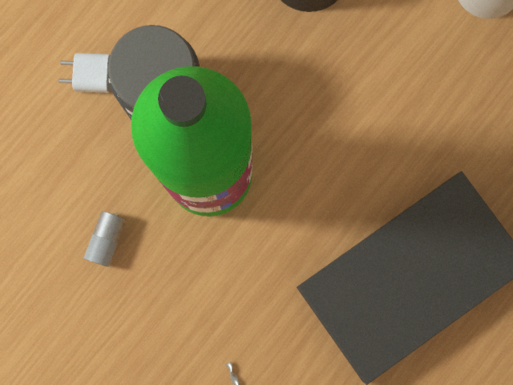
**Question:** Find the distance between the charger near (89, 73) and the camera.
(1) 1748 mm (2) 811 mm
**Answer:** 2

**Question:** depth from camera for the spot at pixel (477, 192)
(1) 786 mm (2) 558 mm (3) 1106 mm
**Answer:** 1

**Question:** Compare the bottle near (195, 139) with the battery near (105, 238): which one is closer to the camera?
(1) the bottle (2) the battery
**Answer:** 1

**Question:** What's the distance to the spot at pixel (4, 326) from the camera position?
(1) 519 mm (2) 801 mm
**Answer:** 2

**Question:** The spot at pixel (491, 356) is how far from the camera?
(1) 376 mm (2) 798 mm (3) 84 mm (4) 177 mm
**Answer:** 2

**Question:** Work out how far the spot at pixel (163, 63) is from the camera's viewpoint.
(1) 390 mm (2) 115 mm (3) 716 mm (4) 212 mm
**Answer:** 3

